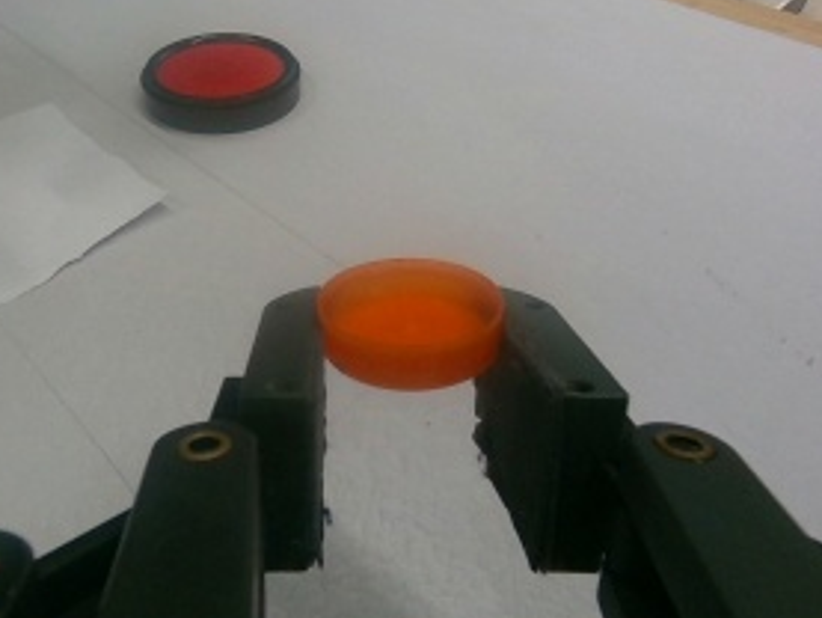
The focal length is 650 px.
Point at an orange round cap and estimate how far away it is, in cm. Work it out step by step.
Position in the image: (411, 313)
Opposite edges: (321, 323), (502, 323)
Apparent span = 502 - 321 = 181 px
Actual span: about 2.6 cm
Distance = focal length * actual span / apparent span = 650 * 2.6 / 181 = 9.3 cm
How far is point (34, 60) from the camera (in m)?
0.309
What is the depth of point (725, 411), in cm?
17.2
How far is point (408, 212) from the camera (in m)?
0.231
